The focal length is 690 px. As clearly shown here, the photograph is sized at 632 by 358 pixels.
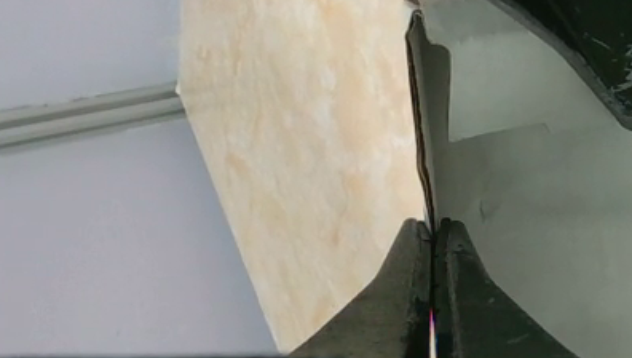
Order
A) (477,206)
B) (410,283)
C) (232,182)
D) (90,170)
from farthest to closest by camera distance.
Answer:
1. (90,170)
2. (232,182)
3. (477,206)
4. (410,283)

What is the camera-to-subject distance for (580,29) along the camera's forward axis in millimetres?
107

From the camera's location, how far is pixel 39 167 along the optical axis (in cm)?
74.8

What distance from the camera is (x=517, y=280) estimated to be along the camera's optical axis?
0.550ft

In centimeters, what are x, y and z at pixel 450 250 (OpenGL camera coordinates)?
(2.4, -1.3, -12.2)

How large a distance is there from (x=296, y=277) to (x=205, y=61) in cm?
21.7

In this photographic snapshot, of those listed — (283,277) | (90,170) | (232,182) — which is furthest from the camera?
(90,170)

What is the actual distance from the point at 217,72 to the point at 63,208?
0.238 meters

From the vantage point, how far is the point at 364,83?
13.47 inches

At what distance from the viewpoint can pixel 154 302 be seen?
69.4 cm

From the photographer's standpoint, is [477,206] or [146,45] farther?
[146,45]

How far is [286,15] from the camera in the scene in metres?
0.418

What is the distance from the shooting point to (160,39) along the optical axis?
71.6cm

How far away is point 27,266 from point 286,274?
0.909 ft

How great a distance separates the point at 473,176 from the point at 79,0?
56.6 centimetres

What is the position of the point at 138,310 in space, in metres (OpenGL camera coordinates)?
(-0.162, -0.122, -0.688)

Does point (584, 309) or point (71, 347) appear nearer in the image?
point (584, 309)

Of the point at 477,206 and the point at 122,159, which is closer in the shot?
the point at 477,206

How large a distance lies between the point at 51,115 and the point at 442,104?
0.685 meters

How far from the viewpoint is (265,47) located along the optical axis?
471mm

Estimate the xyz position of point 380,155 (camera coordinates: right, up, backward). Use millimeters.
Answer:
(33, 12, -344)

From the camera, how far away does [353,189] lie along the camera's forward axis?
0.388m

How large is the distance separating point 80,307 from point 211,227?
0.140m
